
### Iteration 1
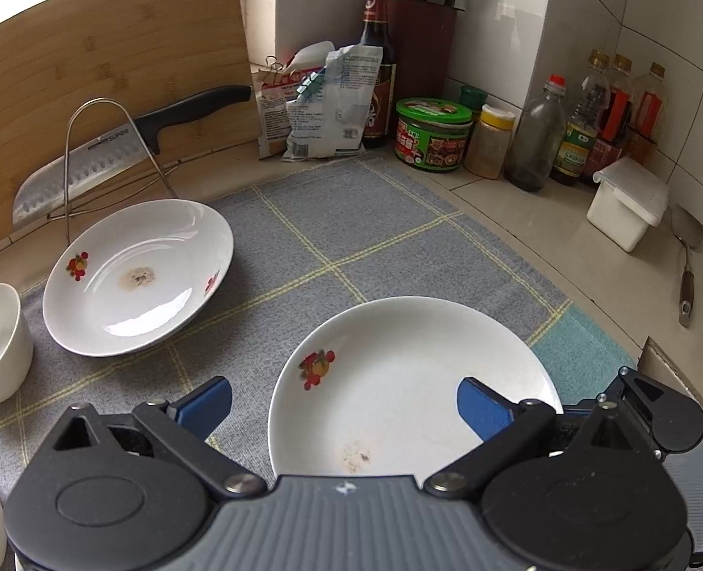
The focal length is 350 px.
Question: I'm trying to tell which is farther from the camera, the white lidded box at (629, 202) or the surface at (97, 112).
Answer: white lidded box at (629, 202)

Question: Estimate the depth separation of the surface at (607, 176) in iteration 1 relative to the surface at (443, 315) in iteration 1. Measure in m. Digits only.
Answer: 0.125


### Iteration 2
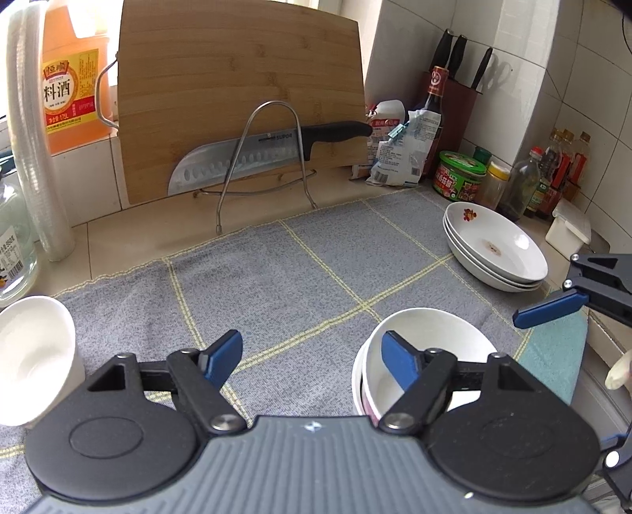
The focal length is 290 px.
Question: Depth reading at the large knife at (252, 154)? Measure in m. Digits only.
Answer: 0.323

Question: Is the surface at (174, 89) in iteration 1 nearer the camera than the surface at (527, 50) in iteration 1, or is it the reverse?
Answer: surface at (174, 89) in iteration 1

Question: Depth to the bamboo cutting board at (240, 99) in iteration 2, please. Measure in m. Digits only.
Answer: 0.298

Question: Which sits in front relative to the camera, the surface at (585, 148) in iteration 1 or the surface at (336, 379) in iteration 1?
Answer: surface at (336, 379) in iteration 1

